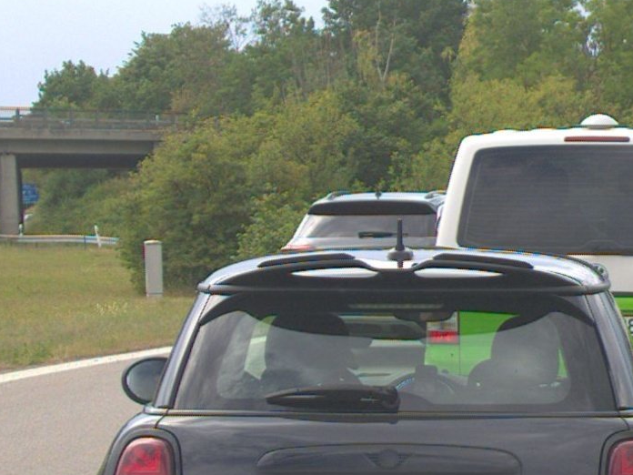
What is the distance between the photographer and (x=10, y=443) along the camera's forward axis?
64.7 ft

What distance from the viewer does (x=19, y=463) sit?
60.1ft

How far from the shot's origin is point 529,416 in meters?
7.88

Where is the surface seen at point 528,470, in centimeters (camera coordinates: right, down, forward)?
(53, 58, 781)

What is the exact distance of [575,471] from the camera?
7914 millimetres

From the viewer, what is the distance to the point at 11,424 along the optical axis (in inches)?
832

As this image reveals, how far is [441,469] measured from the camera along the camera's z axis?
25.7ft

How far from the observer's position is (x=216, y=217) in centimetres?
6979

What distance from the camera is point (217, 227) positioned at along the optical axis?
69.4 m

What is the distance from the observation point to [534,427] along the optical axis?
26.3 feet
